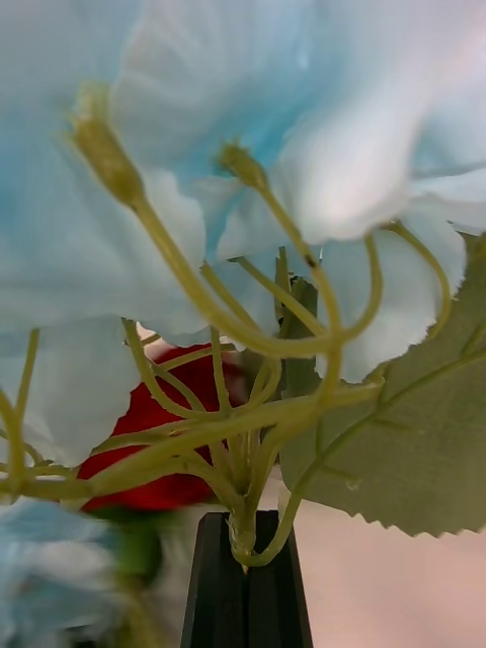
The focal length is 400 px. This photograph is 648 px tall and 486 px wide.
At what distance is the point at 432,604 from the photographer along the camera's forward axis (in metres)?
0.153

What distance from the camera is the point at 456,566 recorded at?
15.2cm

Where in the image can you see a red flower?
(152, 488)

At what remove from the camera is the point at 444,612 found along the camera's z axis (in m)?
0.152

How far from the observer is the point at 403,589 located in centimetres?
15.8

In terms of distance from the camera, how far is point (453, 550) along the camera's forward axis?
0.153 meters

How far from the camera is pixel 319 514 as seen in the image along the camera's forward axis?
0.569 feet

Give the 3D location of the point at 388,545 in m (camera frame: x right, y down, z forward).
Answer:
(0.061, 0.090, 0.161)

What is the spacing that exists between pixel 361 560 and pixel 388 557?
1.1cm

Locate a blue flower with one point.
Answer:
(232, 181)

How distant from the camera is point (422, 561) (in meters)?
0.156

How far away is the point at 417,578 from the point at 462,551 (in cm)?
2.1

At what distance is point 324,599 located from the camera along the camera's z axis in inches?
6.63

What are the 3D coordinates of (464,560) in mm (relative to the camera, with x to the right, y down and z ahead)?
(87, 90, 151)

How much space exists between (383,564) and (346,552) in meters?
0.015
